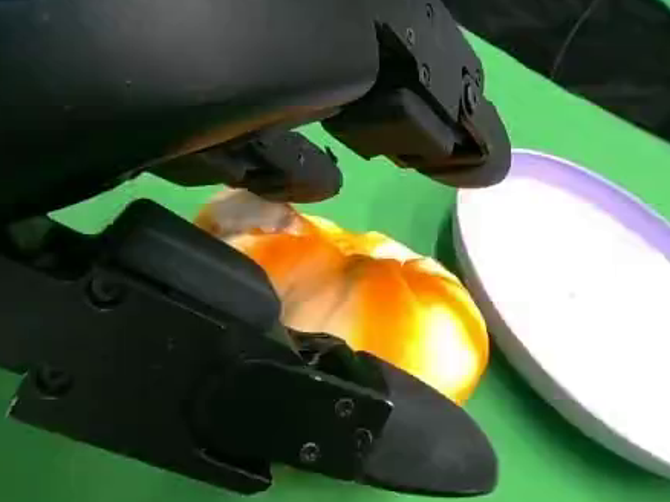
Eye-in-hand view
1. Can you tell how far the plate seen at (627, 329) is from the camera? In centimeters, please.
Roughly 29.1 cm from the viewpoint.
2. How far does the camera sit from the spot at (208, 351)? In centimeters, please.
The camera is 8.6 cm from the spot at (208, 351).
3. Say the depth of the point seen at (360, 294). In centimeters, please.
It's roughly 15.8 cm from the lens.
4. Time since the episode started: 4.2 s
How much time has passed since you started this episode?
4.2 s
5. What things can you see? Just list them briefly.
Black gripper fingers, lumpy orange-yellow object, white plate or dish, green surface
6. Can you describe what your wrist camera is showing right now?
Black gripper fingers reach in from the left over a rounded, lumpy orange and yellow object on a bright green surface. To the right is a white plate or shallow dish with a pale purple rim, partly out of frame. The top right corner is dark.
